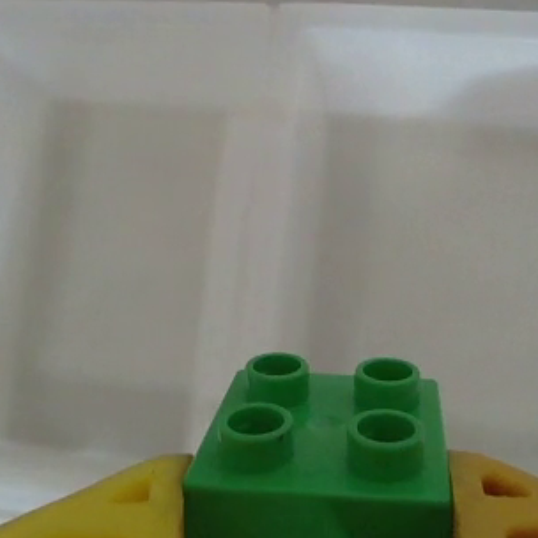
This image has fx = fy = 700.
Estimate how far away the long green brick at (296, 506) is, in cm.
7.7
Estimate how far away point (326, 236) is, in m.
0.277
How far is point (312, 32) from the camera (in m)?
0.211
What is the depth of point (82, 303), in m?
0.288
